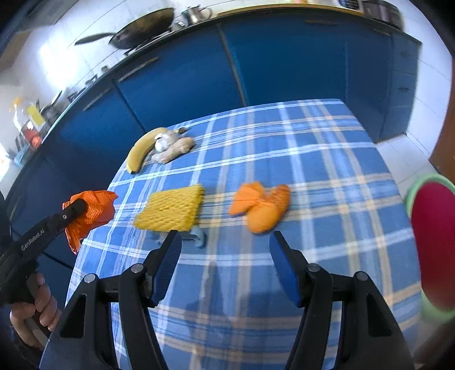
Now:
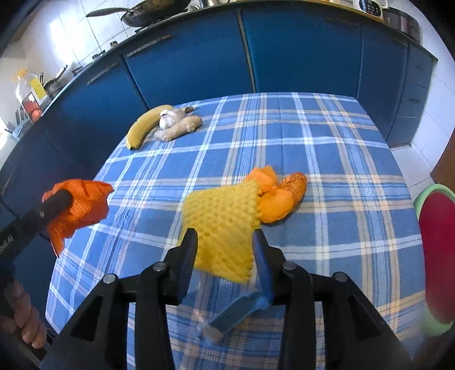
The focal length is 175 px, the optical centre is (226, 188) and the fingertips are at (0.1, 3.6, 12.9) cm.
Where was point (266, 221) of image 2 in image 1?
[256, 232]
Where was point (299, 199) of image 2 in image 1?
[283, 209]
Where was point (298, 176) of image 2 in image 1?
[282, 188]
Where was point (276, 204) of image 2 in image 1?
[263, 216]
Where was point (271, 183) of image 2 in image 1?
[258, 197]
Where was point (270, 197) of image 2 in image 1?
[258, 210]
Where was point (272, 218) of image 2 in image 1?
[260, 228]
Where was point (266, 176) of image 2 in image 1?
[253, 190]
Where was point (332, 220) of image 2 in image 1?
[318, 224]
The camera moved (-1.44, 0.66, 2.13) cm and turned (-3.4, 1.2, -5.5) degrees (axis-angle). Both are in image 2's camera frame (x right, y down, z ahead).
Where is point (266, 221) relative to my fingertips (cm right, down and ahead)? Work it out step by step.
Same point in image 1: (256, 232)
Lens distortion: small
Without the rotation = (256, 232) rotated by (3.4, -1.2, 5.5) degrees = (248, 223)
Disparity in x = 248 − 266 = -18 px
Pixels from centre = 248 − 226 = 22 px
Depth = (focal length × move right − pixels from centre × move ahead) / disparity = (175 × (-1.44) − 22 × 2.13) / (-18) = (-252 − 46.86) / (-18) = -298.86 / (-18) = 16.6 cm
Right of the camera ≈ 4.0 cm
Down from the camera ≈ 3.3 cm
Offset = (right, down, depth) − fingertips = (4.0, 3.3, 16.6) − (0.1, 3.6, 12.9) = (3.9, -0.3, 3.7) cm
Would the fingertips close on that exact spot? no
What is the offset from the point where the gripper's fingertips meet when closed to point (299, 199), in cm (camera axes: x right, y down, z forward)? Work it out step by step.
Same point in image 1: (283, 209)
Lens distortion: too large to triangulate
Estimated depth ≈ 14.9 cm
Right of the camera ≈ 6.6 cm
Down from the camera ≈ 1.0 cm
Offset = (right, down, depth) − fingertips = (6.6, 1.0, 14.9) − (0.1, 3.6, 12.9) = (6.5, -2.6, 2.0) cm
Would the fingertips close on that exact spot? no
